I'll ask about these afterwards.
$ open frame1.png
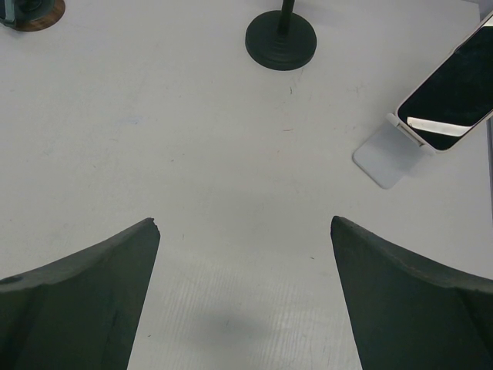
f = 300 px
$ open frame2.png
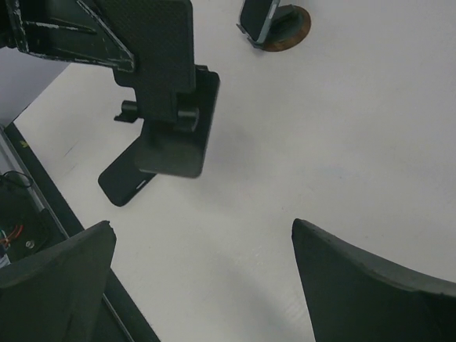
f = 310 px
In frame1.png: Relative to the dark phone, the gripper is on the left.
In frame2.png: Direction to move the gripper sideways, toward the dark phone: left.
